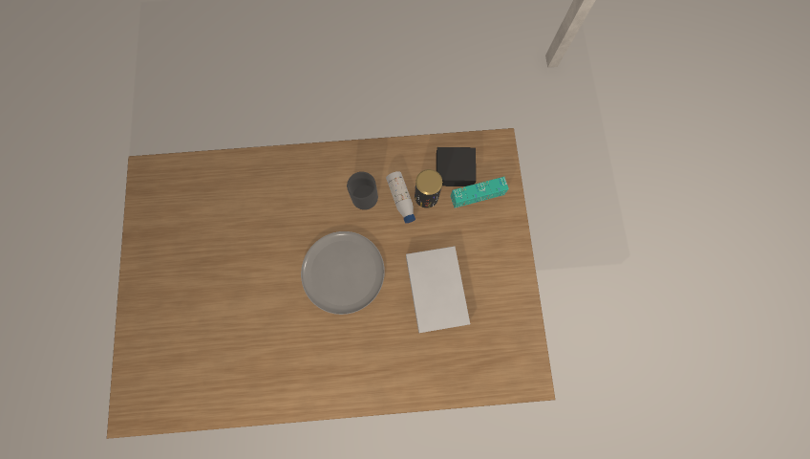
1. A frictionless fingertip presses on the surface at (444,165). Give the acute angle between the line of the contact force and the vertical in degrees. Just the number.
0
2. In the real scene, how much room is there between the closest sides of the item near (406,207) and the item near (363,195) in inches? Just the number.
1.3
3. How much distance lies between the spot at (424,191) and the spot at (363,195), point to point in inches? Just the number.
7.9
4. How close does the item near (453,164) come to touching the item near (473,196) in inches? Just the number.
0.3
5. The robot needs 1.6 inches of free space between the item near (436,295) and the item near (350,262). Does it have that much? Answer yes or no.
Yes
